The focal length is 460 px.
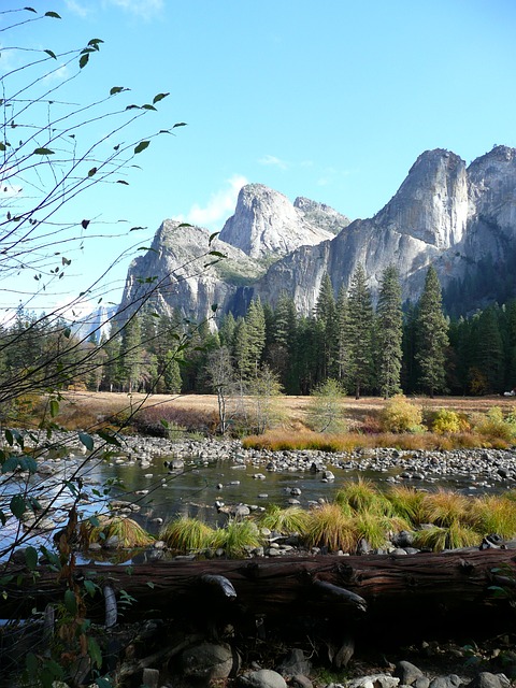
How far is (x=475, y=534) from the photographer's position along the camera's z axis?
7191 mm

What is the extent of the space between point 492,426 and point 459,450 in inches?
229

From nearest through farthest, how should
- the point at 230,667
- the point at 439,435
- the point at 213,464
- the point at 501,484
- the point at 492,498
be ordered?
the point at 230,667 < the point at 492,498 < the point at 501,484 < the point at 213,464 < the point at 439,435

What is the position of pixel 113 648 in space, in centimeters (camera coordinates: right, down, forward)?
(-119, 251, 378)

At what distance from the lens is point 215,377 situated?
89.7 ft

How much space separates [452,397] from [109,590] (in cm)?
4612

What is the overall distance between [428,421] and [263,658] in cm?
2844

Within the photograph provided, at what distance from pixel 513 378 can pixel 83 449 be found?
43691 mm

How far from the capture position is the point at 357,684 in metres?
3.45

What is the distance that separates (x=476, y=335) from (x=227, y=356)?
33.1 meters

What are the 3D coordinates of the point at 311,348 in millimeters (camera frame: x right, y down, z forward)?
(6251, 568, 53969)

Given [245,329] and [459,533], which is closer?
[459,533]

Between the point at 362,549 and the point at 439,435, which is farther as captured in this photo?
the point at 439,435

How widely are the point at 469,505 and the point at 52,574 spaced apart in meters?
7.96

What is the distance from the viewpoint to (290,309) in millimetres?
60062

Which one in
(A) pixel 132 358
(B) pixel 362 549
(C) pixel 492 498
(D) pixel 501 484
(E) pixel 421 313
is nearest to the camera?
(A) pixel 132 358

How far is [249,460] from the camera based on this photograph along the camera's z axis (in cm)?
1820

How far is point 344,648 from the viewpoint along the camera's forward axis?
387 centimetres

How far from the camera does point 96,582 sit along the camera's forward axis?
359 centimetres

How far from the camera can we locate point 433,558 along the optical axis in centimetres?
425

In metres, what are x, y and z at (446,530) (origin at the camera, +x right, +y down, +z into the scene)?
(2.96, 2.93, 7.21)

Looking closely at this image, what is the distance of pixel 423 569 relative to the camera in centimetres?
409
